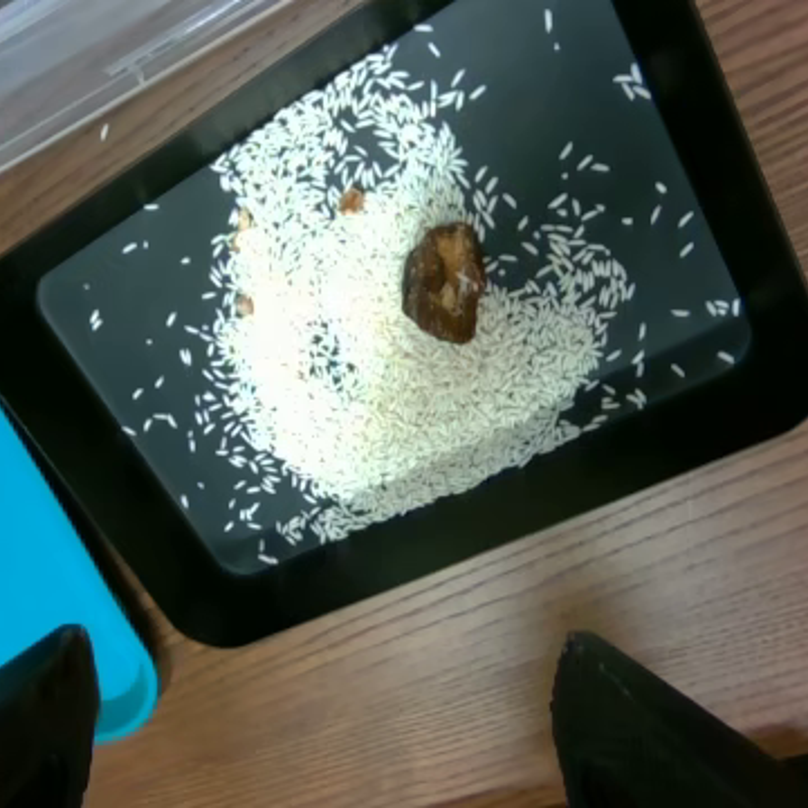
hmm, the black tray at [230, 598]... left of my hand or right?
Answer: left
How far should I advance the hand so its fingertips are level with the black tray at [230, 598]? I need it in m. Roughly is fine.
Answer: 0.20
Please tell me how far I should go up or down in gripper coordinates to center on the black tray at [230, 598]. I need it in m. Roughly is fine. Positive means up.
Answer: -0.15
